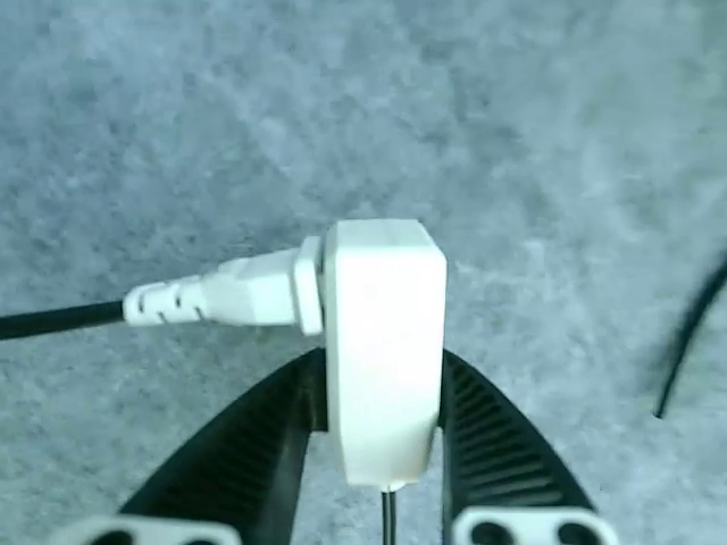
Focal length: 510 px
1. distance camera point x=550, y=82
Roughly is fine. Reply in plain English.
About 125 millimeters.
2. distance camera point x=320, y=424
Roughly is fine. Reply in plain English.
About 112 millimeters.
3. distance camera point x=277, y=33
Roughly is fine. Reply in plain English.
About 118 millimeters.
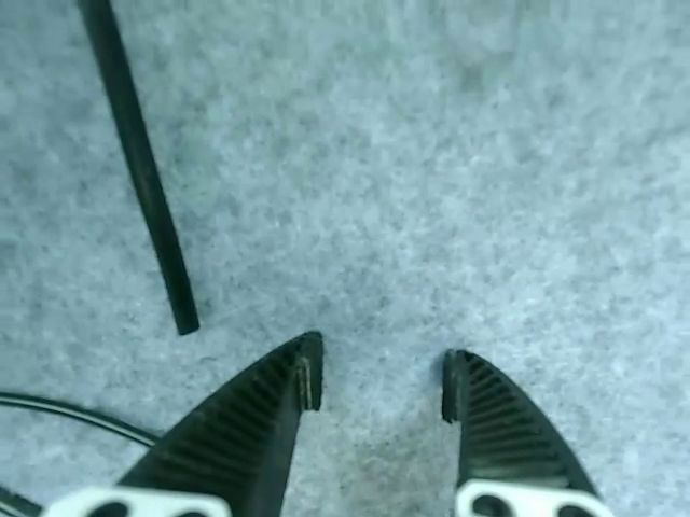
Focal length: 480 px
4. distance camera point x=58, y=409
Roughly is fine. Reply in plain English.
About 163 millimeters.
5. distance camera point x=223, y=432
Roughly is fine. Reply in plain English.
About 90 millimeters.
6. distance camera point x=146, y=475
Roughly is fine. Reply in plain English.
About 79 millimeters.
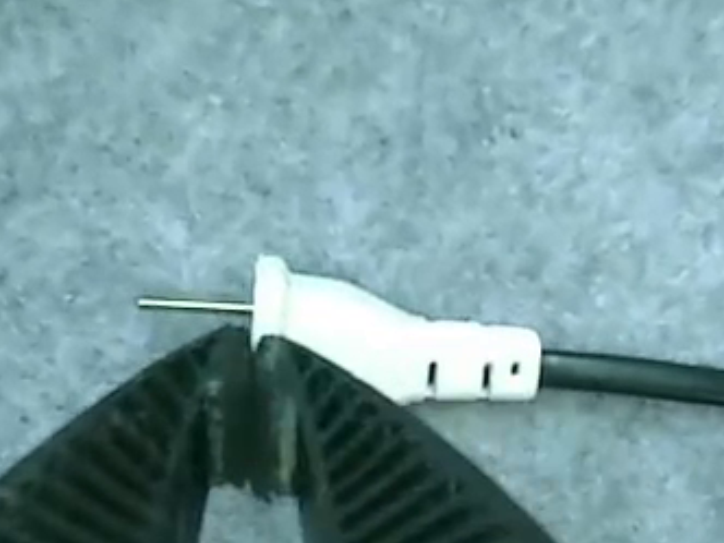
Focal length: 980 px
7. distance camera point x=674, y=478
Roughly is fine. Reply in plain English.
About 144 millimeters.
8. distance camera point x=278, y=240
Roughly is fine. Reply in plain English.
About 138 millimeters.
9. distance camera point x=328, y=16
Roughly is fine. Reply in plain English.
About 131 millimeters.
